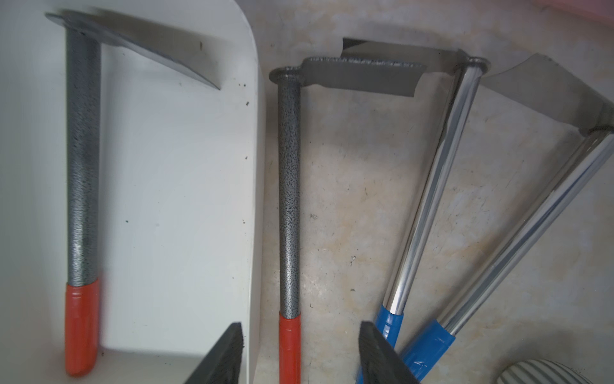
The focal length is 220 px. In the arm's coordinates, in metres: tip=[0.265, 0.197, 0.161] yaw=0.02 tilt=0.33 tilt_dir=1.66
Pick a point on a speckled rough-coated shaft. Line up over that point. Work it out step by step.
Speckled rough-coated shaft: at (82, 47)
Going straight down, the gripper lands at: (307, 230)
Gap right in the image ≈ -0.193 m
Gap up in the image ≈ 0.158 m
Image right, in the arm's axes = (cos(yaw), sin(yaw)) = (cos(0.02), sin(0.02)) = (1.000, 0.020)
Image up, in the arm's axes = (-sin(yaw), cos(yaw)) = (-0.020, 1.000)
Move = gap right · image right + gap up · image up = -0.193 · (1.000, 0.020) + 0.158 · (-0.020, 1.000) = (-0.196, 0.154) m
Target = tip + move = (0.265, 0.197) + (-0.196, 0.154) = (0.069, 0.351) m
Length of the move = √((-0.196)² + 0.154²) = 0.249 m
Lined up before the move (within 0.02 m)? 0.249 ≥ 0.02, so no
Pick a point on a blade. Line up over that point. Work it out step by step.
Blade: at (75, 20)
Going straight down, the gripper lands at: (307, 230)
Gap right in the image ≈ -0.189 m
Gap up in the image ≈ 0.173 m
Image right, in the arm's axes = (cos(yaw), sin(yaw)) = (cos(0.02), sin(0.02)) = (1.000, 0.020)
Image up, in the arm's axes = (-sin(yaw), cos(yaw)) = (-0.020, 1.000)
Move = gap right · image right + gap up · image up = -0.189 · (1.000, 0.020) + 0.173 · (-0.020, 1.000) = (-0.192, 0.169) m
Target = tip + move = (0.265, 0.197) + (-0.192, 0.169) = (0.073, 0.366) m
Length of the move = √((-0.192)² + 0.169²) = 0.256 m
Lined up before the move (within 0.02 m)? 0.256 ≥ 0.02, so no
